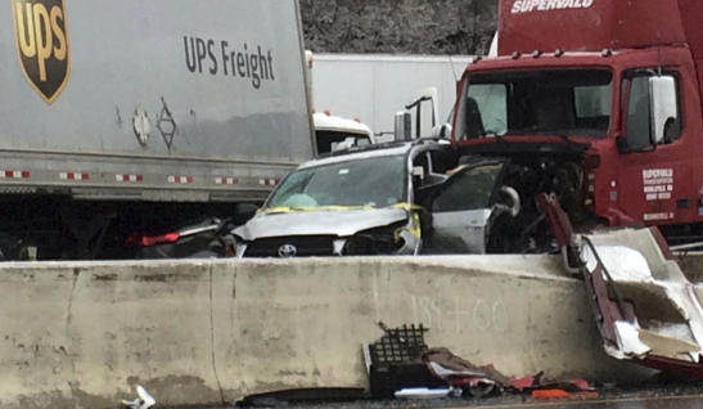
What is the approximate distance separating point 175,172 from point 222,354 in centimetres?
759

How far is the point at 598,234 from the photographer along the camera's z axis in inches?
493

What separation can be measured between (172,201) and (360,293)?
7388mm

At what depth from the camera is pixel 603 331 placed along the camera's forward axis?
11.9 meters

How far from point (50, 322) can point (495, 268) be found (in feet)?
10.0

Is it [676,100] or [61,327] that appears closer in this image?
[61,327]

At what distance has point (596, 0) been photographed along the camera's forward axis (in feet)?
60.2

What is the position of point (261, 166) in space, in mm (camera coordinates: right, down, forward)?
(-1016, -429, 20089)

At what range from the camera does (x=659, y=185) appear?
17.7m

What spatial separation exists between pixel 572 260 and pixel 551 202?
79 cm

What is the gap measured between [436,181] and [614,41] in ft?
9.88

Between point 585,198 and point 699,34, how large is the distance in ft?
9.65

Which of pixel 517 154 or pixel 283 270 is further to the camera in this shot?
pixel 517 154

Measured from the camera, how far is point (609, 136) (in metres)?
17.1

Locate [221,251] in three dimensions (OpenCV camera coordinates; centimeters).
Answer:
(-145, 52, 1987)

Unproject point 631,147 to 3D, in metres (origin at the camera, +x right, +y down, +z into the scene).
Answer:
(2.73, -0.56, 17.19)

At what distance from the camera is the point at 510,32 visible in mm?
19311

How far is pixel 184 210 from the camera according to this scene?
63.8 ft

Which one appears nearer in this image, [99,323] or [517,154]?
[99,323]

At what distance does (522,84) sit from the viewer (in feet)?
59.2

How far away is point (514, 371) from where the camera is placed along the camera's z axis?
11868mm
